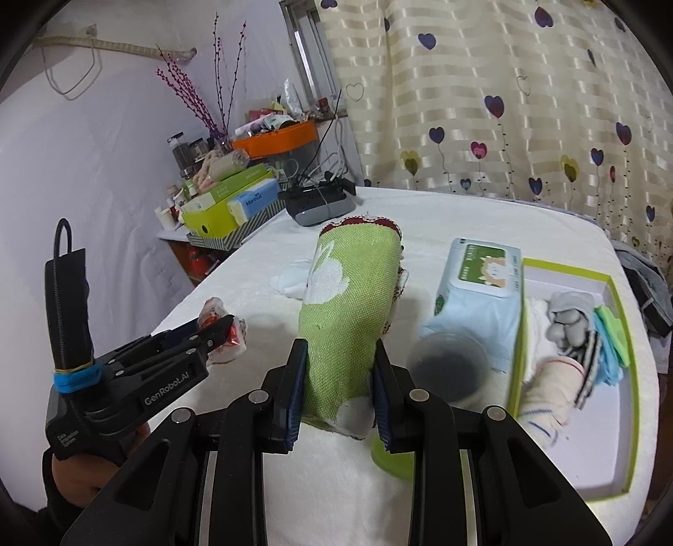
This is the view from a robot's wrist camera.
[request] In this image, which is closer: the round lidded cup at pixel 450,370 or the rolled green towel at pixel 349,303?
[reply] the rolled green towel
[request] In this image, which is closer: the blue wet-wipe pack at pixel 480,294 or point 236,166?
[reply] the blue wet-wipe pack at pixel 480,294
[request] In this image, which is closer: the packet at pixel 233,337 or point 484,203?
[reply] the packet at pixel 233,337
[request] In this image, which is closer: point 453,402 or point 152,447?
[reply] point 152,447
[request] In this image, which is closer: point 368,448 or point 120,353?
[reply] point 120,353
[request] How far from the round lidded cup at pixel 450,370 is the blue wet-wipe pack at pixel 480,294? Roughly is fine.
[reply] 0.08 meters
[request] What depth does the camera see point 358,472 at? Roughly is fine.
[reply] 0.18 meters
